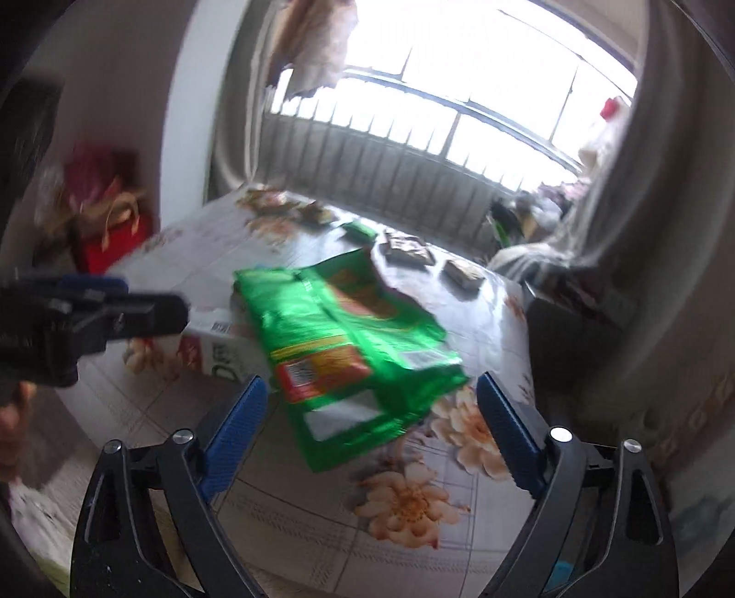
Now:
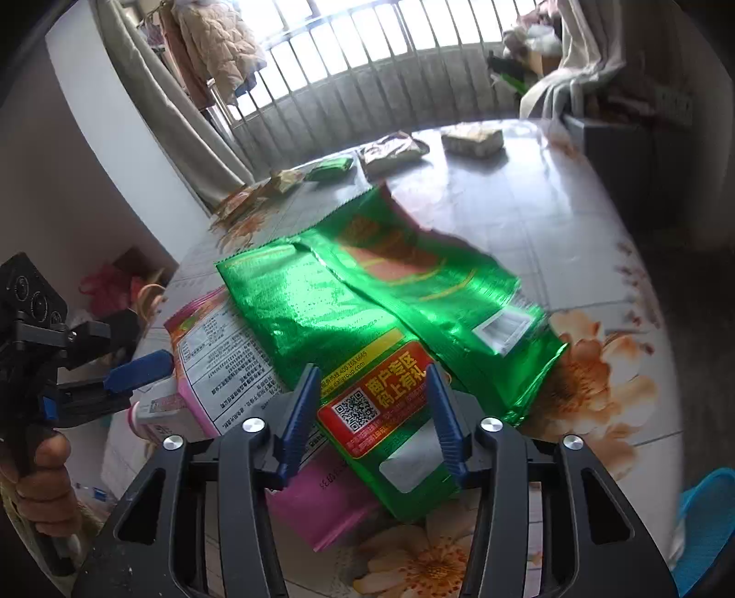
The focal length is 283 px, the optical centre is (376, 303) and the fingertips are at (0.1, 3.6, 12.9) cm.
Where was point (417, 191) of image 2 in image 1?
[417, 288]
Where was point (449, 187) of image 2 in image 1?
[437, 297]
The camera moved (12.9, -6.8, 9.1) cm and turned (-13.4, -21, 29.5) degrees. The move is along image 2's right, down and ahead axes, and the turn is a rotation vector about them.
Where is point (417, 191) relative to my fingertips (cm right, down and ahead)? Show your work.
Match in image 1: (417, 288)
Lens distortion: small
Corrected for the turn = (417, 288) rotated by (13.4, 21, -29.5) degrees = (500, 164)
Parallax in x = 500 - 417 = 83 px
Pixels from centre = 500 - 376 = 124 px
Depth = (focal length * move right - pixels from centre * move ahead) / parallax = (283 * 12.9 - 124 * 9.1) / 83 = (3650.7 - 1128.4) / 83 = 2522.3 / 83 = 30.4 cm
Right of the camera: about 4.8 cm
Down from the camera: about -12.7 cm
Offset = (right, down, depth) - fingertips = (4.8, -12.7, 30.4) - (0.1, 3.6, 12.9) = (4.7, -16.3, 17.5) cm
Between the fingers? no
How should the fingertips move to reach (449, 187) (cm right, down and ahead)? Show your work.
Match in image 1: (437, 297)
Lens distortion: small
Corrected for the turn = (437, 297) rotated by (13.4, 21, -29.5) degrees = (529, 158)
Parallax in x = 529 - 449 = 80 px
Pixels from centre = 529 - 376 = 153 px
Depth = (focal length * move right - pixels from centre * move ahead) / parallax = (283 * 12.9 - 153 * 9.1) / 80 = (3650.7 - 1392.3) / 80 = 2258.4 / 80 = 28.2 cm
Right of the camera: about 8.0 cm
Down from the camera: about -12.5 cm
Offset = (right, down, depth) - fingertips = (8.0, -12.5, 28.2) - (0.1, 3.6, 12.9) = (7.9, -16.1, 15.3) cm
Between the fingers? no
